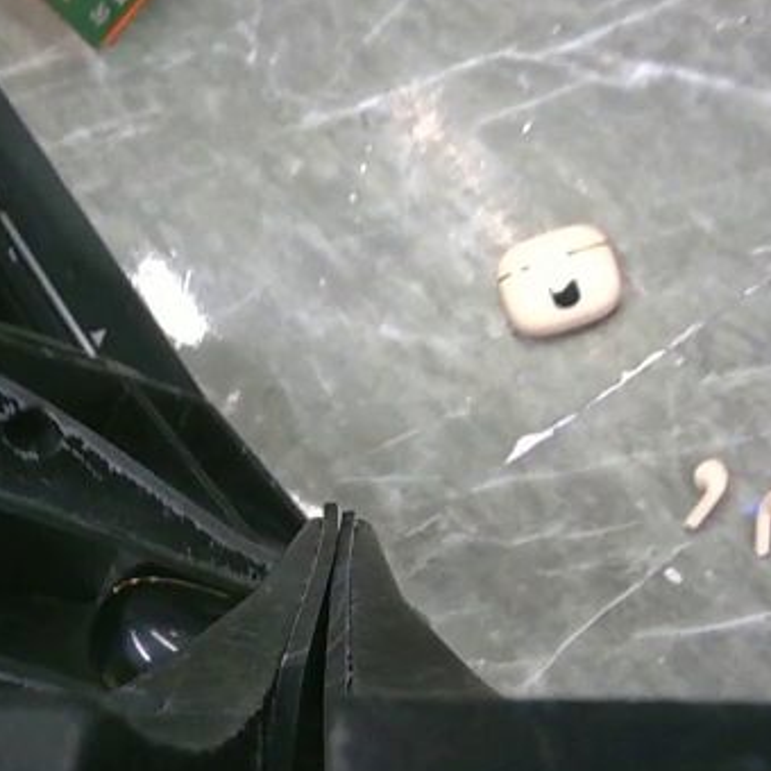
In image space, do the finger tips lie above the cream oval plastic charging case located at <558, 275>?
no
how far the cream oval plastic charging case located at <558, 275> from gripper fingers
27.6 centimeters
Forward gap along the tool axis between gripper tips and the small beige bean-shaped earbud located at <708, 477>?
15.2 centimeters
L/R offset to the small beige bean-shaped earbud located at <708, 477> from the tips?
right by 15.2 centimeters
